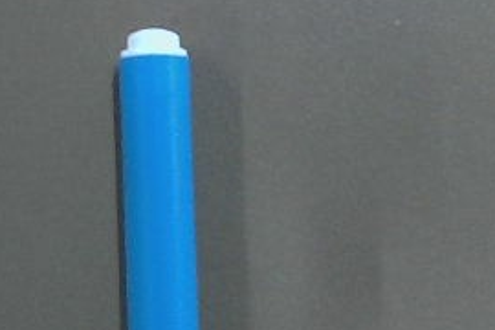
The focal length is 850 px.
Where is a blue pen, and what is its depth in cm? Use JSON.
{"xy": [156, 66], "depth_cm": 18.9}
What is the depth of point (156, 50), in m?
0.190
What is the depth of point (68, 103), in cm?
20.1
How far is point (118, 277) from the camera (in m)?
0.196
